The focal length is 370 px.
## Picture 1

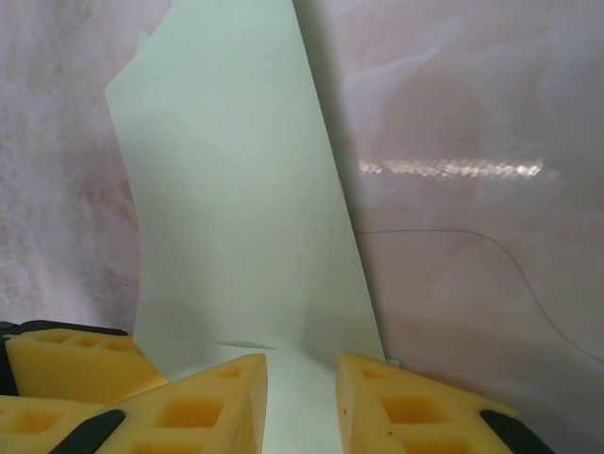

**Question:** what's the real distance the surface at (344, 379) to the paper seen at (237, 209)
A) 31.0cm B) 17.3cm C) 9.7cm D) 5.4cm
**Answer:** D

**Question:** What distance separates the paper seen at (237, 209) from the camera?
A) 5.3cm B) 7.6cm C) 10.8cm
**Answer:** C

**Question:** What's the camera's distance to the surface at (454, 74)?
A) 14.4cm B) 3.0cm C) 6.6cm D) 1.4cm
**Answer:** C

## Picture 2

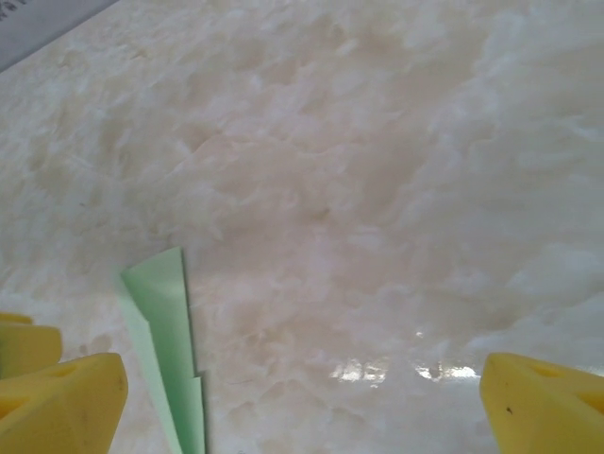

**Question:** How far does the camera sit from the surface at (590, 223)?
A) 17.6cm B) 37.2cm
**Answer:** A

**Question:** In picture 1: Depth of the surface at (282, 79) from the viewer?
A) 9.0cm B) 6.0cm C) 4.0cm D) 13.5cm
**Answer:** A

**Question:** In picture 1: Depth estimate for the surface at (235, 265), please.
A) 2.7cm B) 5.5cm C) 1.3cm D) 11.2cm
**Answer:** D

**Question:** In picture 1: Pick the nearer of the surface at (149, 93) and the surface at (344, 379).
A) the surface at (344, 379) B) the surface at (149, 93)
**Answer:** A

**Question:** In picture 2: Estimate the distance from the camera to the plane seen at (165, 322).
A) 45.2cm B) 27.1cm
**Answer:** B

